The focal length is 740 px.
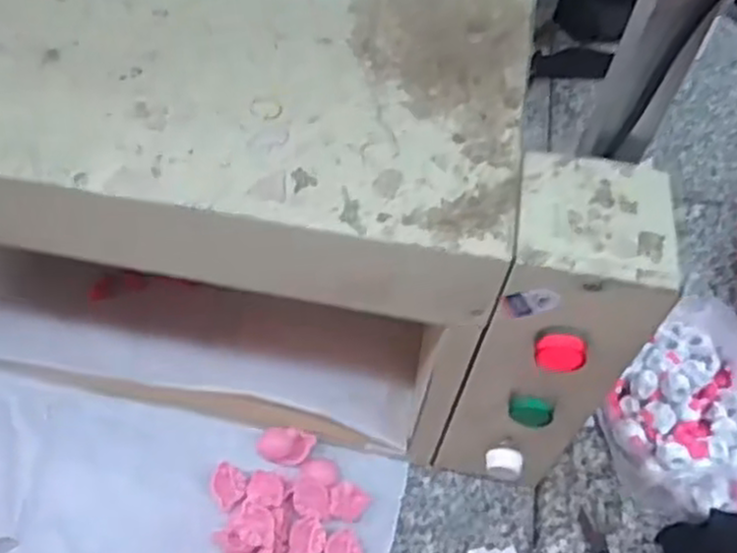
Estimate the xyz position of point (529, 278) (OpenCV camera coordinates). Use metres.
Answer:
(0.083, 0.002, 0.408)

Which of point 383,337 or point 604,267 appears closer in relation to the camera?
point 604,267

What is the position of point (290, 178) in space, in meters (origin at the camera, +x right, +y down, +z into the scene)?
(-0.046, -0.055, 0.421)

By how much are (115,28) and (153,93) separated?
0.231 feet

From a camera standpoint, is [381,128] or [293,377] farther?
[293,377]

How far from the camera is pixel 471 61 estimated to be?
1.596ft

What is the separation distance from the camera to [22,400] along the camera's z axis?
0.618 m

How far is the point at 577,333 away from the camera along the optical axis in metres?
0.435

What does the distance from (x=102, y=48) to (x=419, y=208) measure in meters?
0.236

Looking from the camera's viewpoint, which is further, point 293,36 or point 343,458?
point 343,458

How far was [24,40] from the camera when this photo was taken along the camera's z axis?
1.553ft

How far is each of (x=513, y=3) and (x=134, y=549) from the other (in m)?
0.489

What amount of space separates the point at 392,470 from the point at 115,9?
413 millimetres

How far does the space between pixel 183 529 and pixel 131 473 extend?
6.3 centimetres

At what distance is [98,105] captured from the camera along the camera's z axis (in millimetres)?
442

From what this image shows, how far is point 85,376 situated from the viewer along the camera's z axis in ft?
2.061

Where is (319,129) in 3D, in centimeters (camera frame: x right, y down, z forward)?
(-3.1, -8.7, 44.2)

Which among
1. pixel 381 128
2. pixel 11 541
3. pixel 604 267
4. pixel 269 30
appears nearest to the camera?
pixel 604 267

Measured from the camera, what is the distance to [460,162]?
0.436m

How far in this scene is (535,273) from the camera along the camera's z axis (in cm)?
40.4

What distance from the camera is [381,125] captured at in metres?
0.449

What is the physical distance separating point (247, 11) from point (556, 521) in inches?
18.02

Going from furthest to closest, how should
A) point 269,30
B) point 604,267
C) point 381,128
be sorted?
point 269,30
point 381,128
point 604,267
